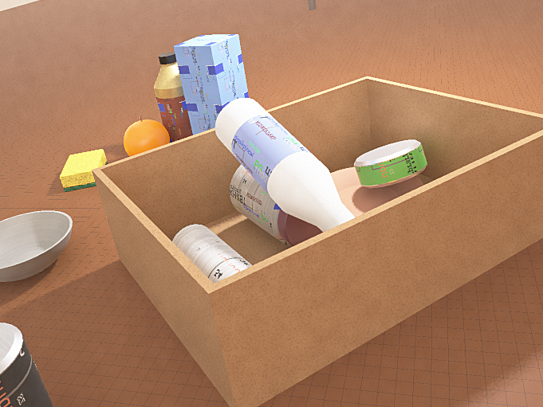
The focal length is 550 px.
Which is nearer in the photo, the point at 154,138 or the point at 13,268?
the point at 13,268

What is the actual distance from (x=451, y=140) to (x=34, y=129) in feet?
3.008

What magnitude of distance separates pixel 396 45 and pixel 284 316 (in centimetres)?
113.1

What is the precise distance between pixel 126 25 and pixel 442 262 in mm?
2270

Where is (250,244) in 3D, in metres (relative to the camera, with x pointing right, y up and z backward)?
(-0.024, -0.049, -0.648)

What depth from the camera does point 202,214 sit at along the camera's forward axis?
0.699m

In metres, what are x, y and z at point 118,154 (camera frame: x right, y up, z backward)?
(-0.276, 0.087, -0.988)

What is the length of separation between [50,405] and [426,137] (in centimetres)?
52.6

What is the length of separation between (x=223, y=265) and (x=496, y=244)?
0.869 feet

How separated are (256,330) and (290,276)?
0.047 m

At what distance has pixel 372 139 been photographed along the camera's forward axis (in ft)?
2.646

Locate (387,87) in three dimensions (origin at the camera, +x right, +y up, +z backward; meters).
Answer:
(0.154, 0.155, -0.739)

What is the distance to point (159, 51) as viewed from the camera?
179.3cm

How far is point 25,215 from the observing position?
724 mm

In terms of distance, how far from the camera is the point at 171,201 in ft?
2.196

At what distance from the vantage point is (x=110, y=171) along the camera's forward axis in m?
0.616

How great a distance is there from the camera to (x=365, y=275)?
17.96 inches

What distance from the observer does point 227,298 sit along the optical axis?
38.7 centimetres

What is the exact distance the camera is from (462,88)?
1.039m
